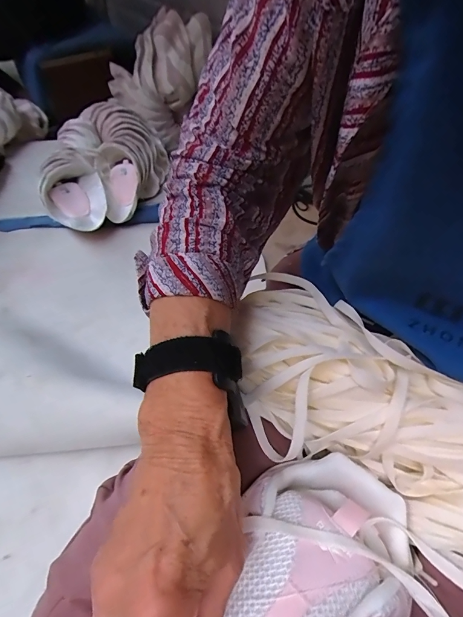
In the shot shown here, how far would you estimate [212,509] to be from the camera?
162 millimetres

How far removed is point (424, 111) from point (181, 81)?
1150mm

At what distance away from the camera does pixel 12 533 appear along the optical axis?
0.546 m

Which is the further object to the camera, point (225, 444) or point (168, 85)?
point (168, 85)

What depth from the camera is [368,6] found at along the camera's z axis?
6.14 inches

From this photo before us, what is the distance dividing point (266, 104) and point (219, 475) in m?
0.210

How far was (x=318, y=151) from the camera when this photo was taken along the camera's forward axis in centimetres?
23.9

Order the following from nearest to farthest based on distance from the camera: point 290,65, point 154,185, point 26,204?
point 290,65
point 154,185
point 26,204

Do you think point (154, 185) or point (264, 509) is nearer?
point (264, 509)

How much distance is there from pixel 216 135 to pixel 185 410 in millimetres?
177

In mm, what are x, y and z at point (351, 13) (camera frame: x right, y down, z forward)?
(58, -143, 167)

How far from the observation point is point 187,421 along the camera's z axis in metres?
0.180

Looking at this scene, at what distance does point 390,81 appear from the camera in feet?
0.543

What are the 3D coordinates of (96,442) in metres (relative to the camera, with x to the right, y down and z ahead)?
(-0.233, 0.232, 0.594)

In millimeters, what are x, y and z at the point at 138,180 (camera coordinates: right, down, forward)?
(-264, -365, 979)

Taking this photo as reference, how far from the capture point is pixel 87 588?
0.261 meters

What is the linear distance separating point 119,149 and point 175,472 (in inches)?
41.88

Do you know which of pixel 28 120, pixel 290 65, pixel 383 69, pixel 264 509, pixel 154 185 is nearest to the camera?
pixel 383 69

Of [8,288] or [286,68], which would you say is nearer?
[286,68]

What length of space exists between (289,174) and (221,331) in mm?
143

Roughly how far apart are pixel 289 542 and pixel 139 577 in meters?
0.099

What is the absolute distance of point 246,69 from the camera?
198 mm

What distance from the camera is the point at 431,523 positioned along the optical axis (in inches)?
8.91
